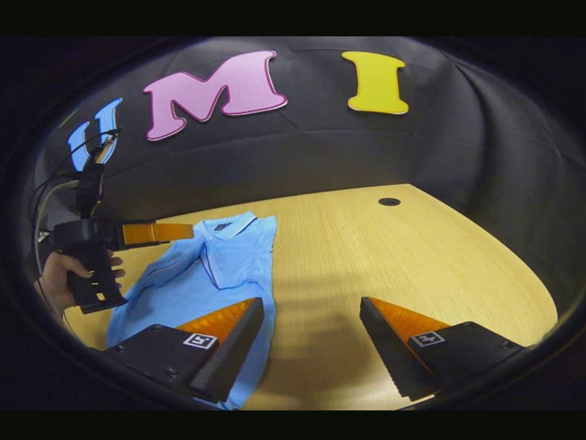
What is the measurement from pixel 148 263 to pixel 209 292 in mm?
266

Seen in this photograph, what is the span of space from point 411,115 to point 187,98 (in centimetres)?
62.9

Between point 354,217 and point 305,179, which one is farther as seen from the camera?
point 305,179

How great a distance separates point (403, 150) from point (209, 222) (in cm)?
63.7

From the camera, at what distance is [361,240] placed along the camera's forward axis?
1.134 feet

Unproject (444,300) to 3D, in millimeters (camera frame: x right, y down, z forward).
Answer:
(192, 118, 174)

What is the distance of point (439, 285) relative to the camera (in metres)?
0.201

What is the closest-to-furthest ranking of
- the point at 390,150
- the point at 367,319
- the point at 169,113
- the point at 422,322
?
the point at 422,322, the point at 367,319, the point at 169,113, the point at 390,150

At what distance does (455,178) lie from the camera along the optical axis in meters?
0.550

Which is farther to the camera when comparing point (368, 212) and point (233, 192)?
point (233, 192)

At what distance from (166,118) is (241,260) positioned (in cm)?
47.4

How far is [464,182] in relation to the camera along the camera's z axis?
55.3 centimetres

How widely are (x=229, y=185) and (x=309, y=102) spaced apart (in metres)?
0.353

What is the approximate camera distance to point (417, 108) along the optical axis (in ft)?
1.331

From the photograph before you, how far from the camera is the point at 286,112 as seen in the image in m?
0.426

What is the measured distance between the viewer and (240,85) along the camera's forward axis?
35.8 cm

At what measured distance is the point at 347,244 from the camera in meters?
0.340

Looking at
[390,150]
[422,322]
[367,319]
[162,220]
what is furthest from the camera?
[162,220]

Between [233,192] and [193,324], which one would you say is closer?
[193,324]

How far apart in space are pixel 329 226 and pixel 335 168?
0.793ft

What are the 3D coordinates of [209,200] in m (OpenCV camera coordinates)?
(-0.278, -0.075, 0.599)

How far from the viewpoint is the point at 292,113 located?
0.429 m

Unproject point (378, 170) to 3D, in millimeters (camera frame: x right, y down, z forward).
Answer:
(269, -182, 558)
